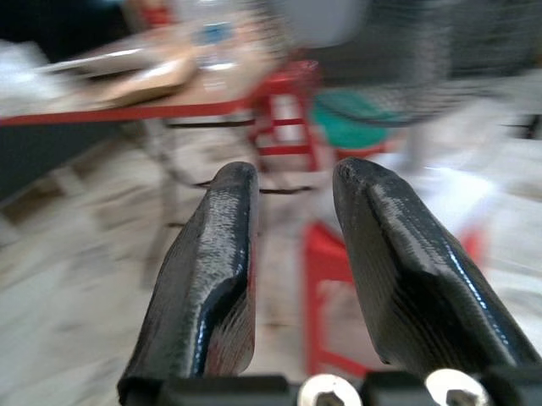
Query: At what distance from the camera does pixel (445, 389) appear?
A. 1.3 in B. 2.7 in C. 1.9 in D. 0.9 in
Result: B. 2.7 in
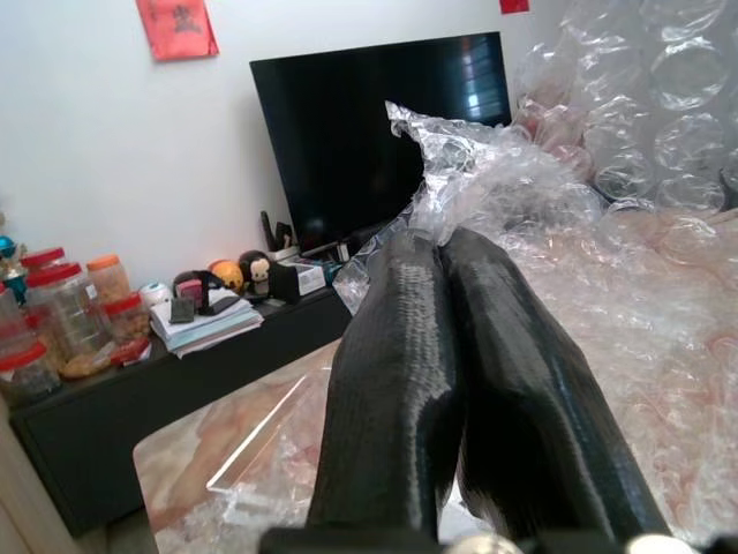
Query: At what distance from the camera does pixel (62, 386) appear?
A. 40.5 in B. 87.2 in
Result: A. 40.5 in
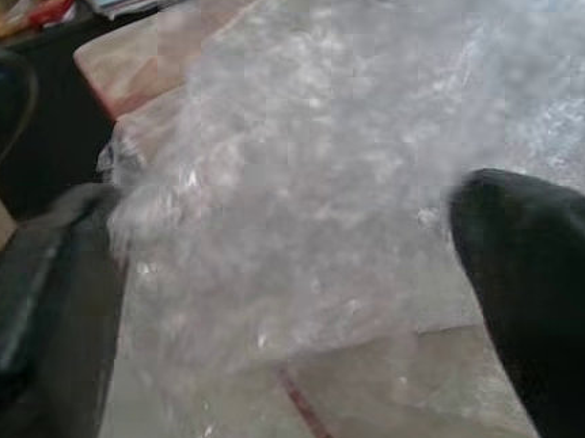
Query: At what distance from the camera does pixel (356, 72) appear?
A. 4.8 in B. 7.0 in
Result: A. 4.8 in
